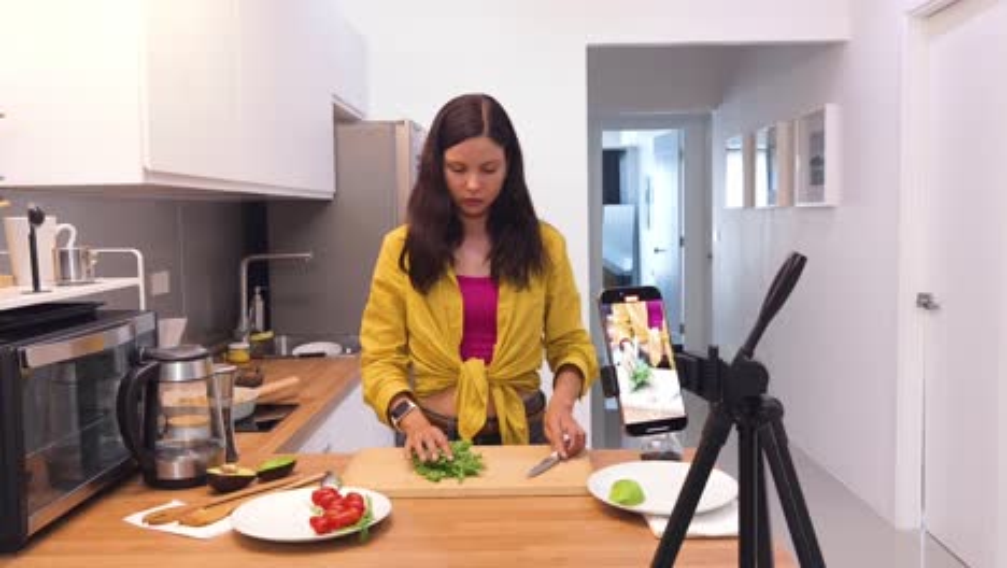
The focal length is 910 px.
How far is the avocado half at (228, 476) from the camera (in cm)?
139.9
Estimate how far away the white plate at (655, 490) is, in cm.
133.1
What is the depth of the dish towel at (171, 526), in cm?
122.9
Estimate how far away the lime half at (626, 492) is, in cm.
125.6
